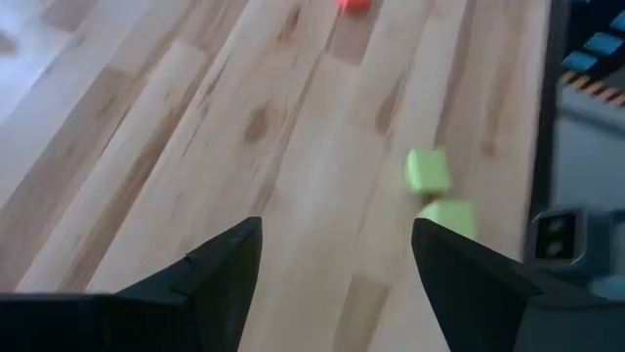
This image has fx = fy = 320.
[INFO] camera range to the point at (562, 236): 23.2 centimeters
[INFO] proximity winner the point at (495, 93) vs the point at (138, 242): The point at (138, 242)
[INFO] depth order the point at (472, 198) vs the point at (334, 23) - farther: The point at (334, 23)
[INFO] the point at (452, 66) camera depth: 32.1 centimeters
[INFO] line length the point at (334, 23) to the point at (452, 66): 12.9 centimeters
